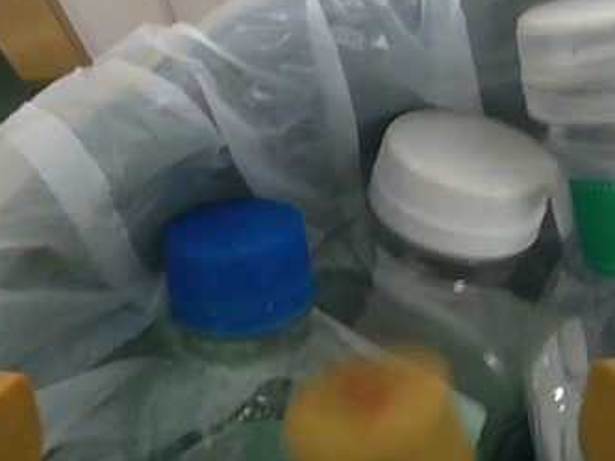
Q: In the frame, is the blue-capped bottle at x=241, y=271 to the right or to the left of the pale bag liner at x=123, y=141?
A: right
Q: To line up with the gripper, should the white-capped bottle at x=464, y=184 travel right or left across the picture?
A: left
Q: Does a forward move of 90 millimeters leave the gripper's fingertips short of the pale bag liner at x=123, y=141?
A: no
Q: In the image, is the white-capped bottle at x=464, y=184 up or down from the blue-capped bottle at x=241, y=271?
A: up
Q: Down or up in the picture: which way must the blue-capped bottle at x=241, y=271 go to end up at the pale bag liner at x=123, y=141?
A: up
